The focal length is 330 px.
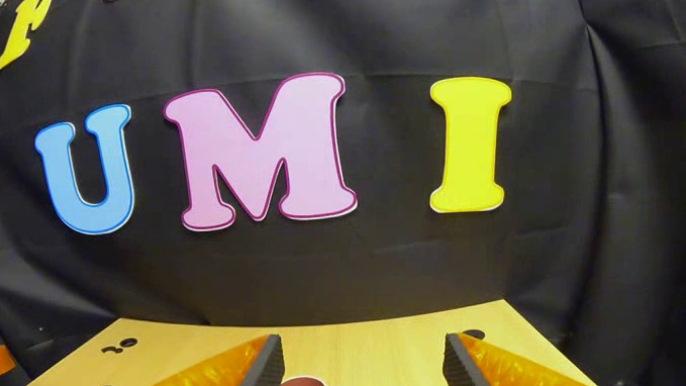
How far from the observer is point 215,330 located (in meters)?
0.680

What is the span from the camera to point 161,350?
1.908 ft

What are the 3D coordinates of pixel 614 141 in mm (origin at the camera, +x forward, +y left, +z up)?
(554, -644, 142)

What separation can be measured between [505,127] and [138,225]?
816mm

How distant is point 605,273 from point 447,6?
2.635 feet

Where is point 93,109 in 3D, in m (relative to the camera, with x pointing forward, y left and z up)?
(0.517, 0.541, 0.205)

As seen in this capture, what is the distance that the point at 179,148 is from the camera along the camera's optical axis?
564 mm

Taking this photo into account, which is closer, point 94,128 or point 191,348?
point 94,128

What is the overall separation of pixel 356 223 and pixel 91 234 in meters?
0.631

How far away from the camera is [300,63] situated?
1.840ft

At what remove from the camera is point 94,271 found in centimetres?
62.6

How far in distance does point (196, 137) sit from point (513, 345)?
75.9 centimetres

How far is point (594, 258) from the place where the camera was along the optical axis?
2.038ft

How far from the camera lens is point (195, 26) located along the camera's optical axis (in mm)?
521

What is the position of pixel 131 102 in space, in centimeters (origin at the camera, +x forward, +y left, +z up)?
(53.1, 43.3, 21.0)

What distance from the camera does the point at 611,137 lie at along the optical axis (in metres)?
0.560

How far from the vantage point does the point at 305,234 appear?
622mm

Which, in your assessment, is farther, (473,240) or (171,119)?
(473,240)

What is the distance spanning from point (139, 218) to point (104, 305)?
382 mm

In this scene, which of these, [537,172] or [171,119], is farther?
[537,172]

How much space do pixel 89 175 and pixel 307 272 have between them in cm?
55.2
